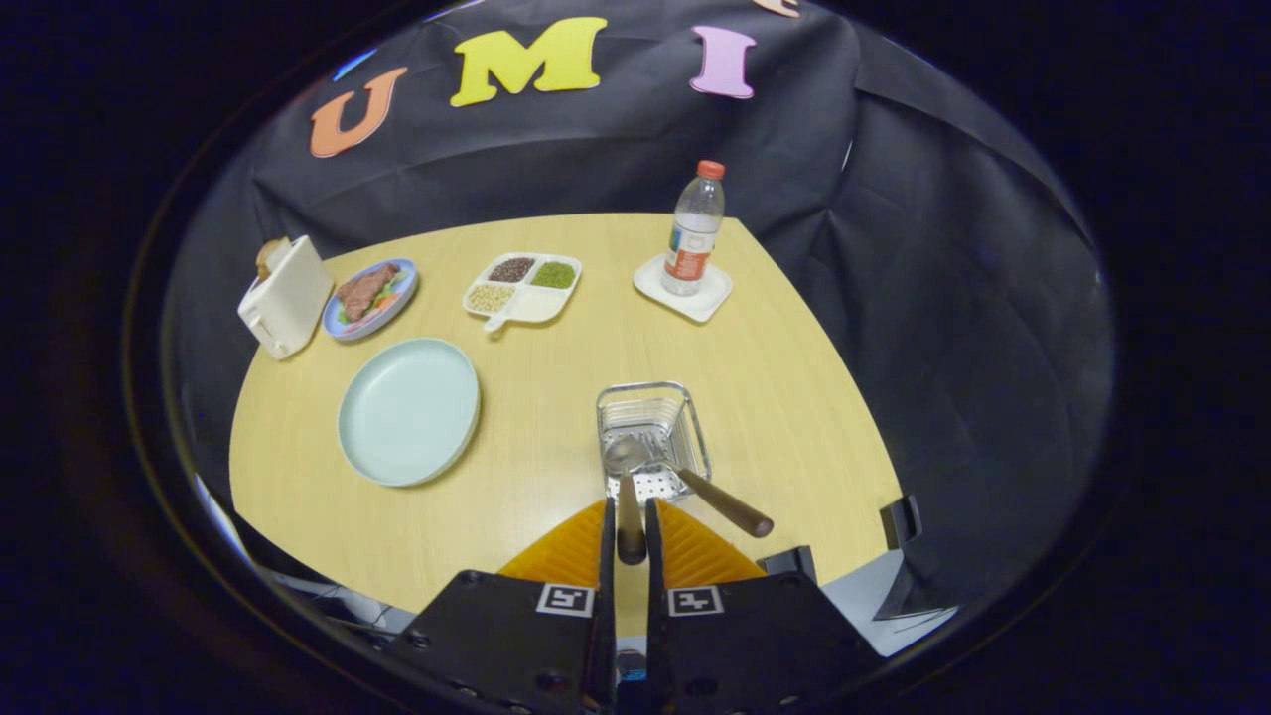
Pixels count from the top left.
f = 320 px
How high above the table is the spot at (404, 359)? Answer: Its height is 1.7 centimeters.
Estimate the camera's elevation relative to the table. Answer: The camera is at 32.3 centimeters.
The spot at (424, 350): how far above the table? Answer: It's 2.3 centimeters up.
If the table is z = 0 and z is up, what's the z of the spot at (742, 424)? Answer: Its height is 0.0 centimeters.
